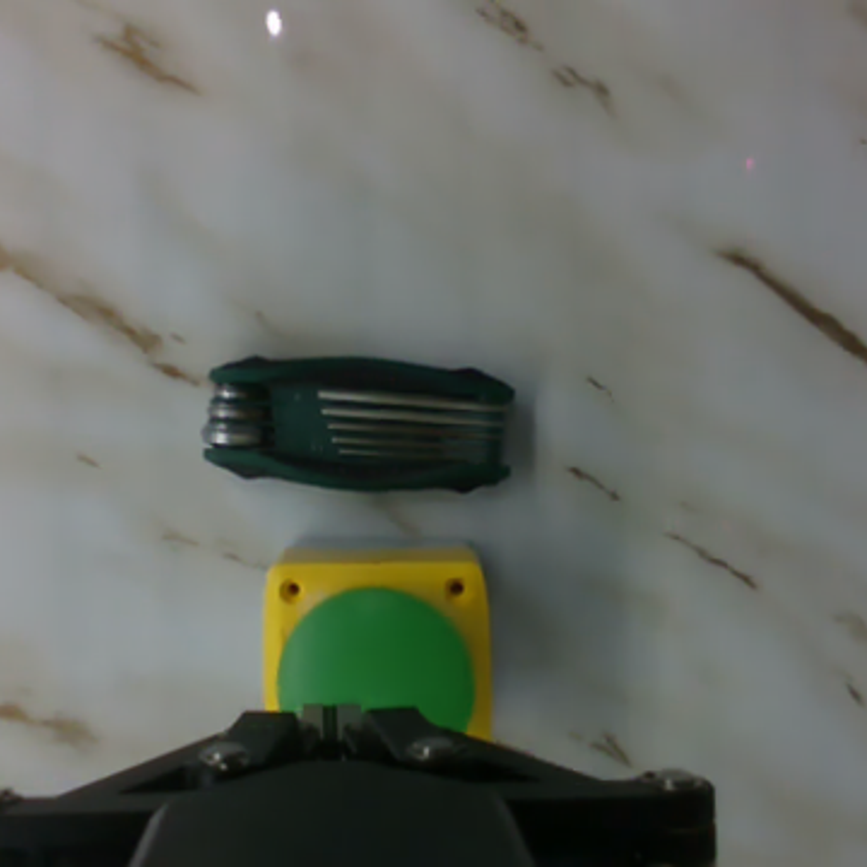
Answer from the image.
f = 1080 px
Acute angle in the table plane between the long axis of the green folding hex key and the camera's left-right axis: 0°
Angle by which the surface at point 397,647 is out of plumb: 73°
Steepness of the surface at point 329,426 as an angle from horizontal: 5°
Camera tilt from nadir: 4°
